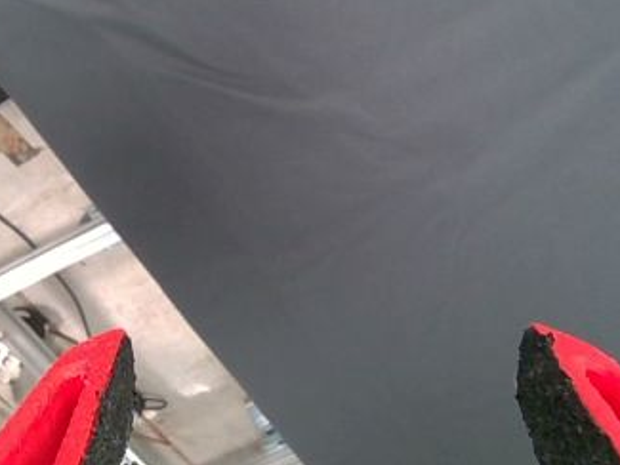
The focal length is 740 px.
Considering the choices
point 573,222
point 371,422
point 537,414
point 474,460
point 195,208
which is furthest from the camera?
point 474,460

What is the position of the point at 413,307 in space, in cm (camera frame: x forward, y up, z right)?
(40.4, -4.0, 5.4)

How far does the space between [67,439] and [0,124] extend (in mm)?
1308

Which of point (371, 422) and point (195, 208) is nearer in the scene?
point (195, 208)

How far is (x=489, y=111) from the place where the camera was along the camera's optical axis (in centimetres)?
34.6

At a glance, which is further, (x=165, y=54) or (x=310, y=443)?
(x=310, y=443)

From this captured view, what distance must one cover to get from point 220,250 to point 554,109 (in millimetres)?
174

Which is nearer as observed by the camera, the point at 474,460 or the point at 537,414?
the point at 537,414

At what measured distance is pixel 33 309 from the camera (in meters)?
1.495

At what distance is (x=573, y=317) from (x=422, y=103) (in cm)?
16.5

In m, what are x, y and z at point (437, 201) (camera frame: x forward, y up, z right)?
(0.370, 0.016, 0.062)

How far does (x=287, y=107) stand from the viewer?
1.084ft

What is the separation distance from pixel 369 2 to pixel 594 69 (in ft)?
0.369

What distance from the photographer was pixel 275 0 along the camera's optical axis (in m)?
0.303

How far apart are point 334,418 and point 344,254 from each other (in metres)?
0.116

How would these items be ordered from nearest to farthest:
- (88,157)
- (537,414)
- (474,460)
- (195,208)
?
(537,414) → (88,157) → (195,208) → (474,460)

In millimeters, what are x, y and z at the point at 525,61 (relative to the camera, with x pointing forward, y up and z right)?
(336, 78, 97)

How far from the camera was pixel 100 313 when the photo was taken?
1534 mm

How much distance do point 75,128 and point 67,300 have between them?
49.61 inches

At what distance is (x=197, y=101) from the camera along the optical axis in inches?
12.67

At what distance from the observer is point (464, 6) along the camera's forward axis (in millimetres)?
317

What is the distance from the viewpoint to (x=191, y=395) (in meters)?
1.703

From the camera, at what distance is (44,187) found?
4.394 feet
